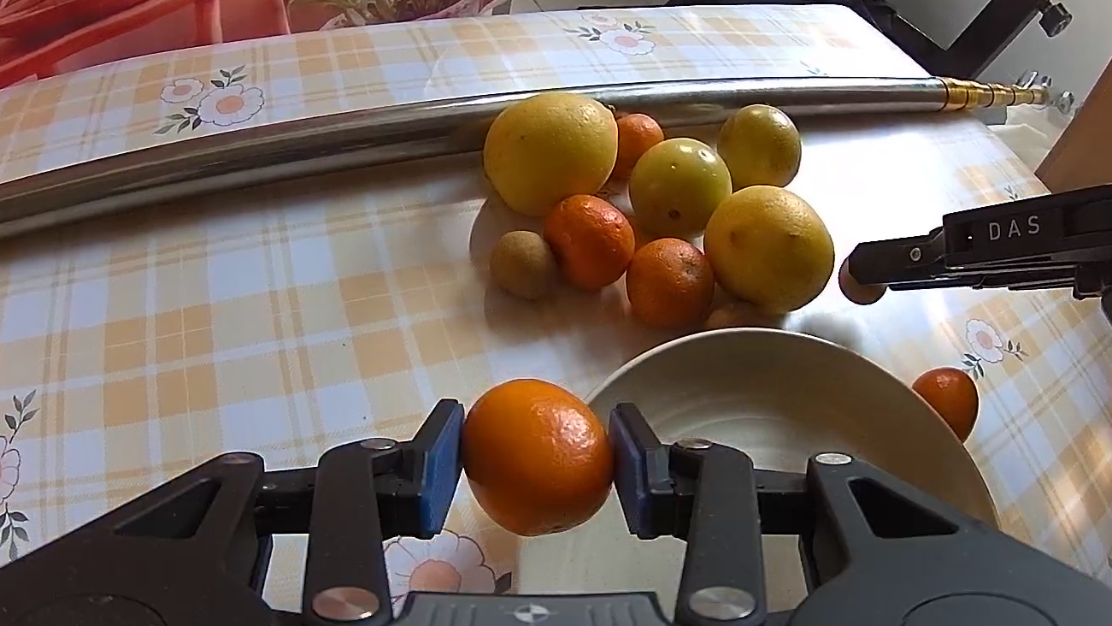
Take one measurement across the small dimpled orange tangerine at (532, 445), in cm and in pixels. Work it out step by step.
True size: about 3.4 cm
Opposite edges: (511, 381), (561, 530)
Size in pixels = sqrt((561 - 511)^2 + (530 - 381)^2) = 157 px
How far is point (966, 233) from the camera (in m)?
0.185
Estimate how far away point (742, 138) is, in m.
0.315
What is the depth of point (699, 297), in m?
0.249
